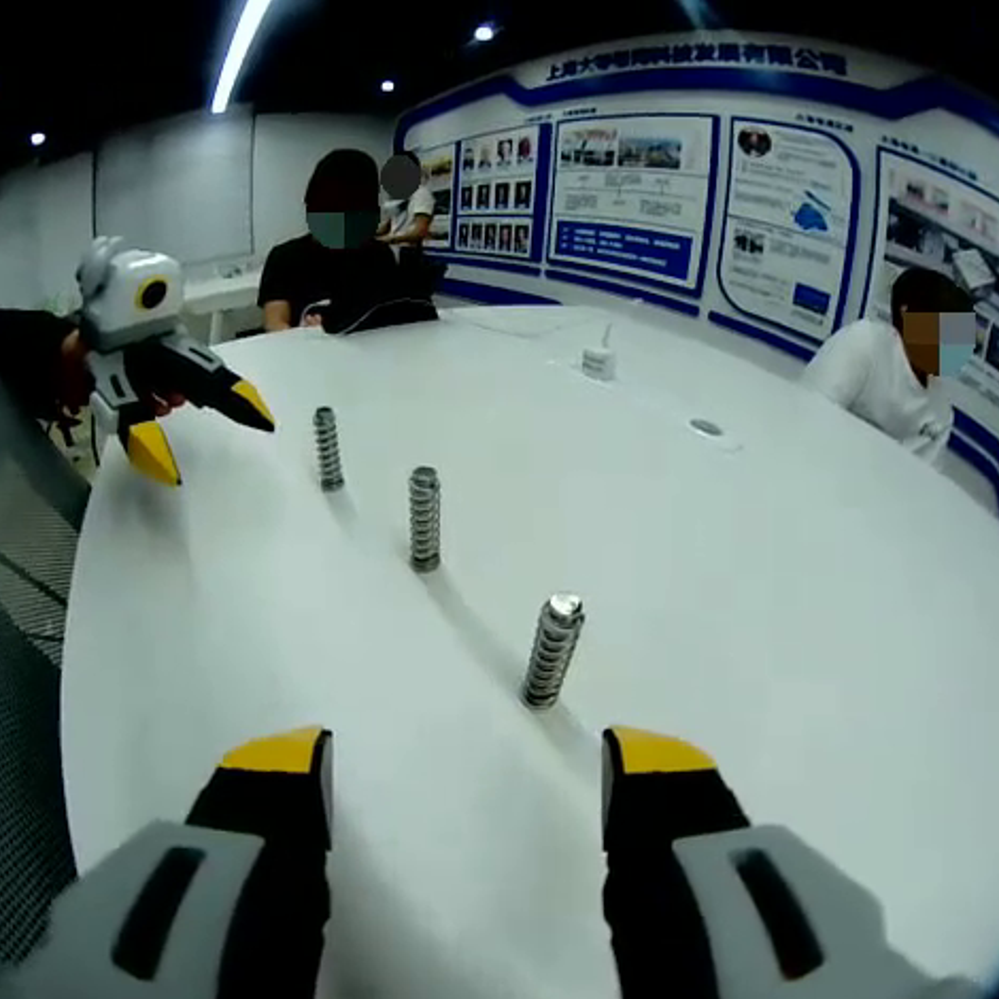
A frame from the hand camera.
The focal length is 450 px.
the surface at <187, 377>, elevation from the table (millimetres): 79
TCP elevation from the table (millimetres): 41
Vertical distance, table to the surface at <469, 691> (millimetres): 0
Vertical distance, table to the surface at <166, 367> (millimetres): 89
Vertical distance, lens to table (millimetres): 165
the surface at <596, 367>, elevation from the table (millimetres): 20
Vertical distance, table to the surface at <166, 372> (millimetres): 85
